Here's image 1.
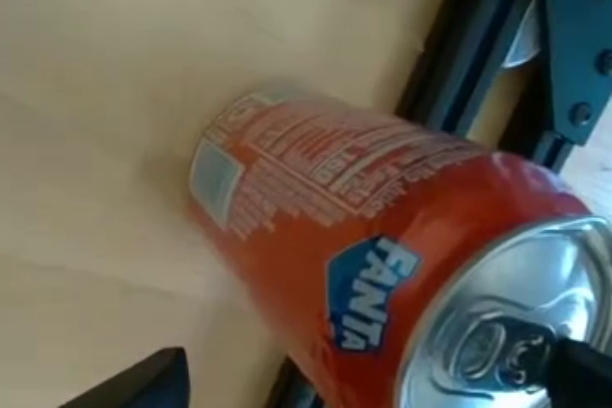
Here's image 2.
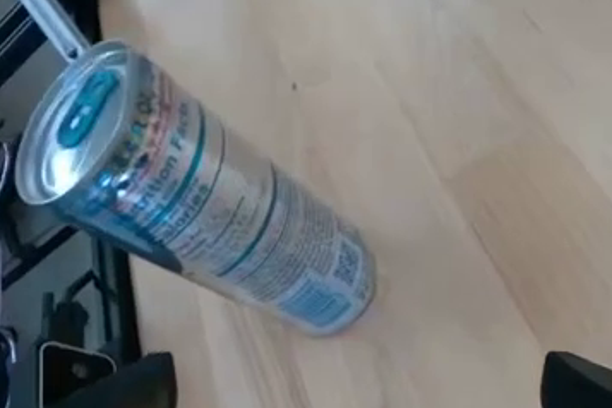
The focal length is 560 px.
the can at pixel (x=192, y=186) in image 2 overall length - 138 mm
